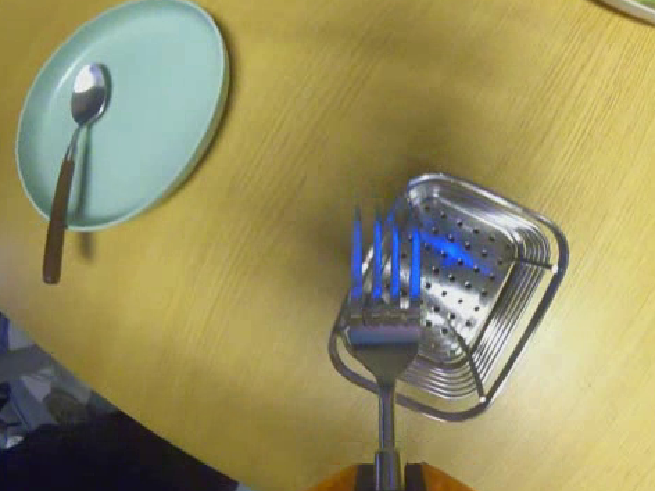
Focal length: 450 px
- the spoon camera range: 0.31 meters
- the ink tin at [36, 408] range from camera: ink tin not visible
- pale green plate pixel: [163, 75]
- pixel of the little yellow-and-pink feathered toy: not in view
